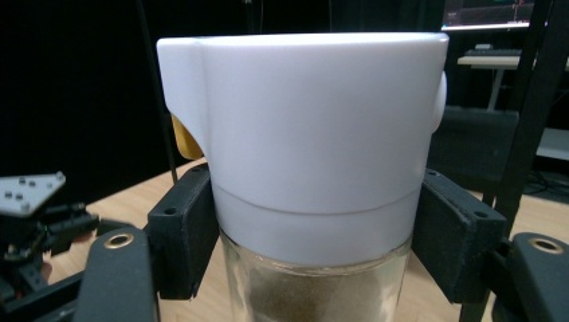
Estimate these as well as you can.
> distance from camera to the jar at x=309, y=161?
roughly 2.3 inches
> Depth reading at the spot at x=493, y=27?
roughly 53.3 inches
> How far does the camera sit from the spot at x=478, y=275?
roughly 2.8 inches
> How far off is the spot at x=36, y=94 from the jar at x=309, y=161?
roughly 39.4 inches
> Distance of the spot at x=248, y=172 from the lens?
roughly 2.5 inches
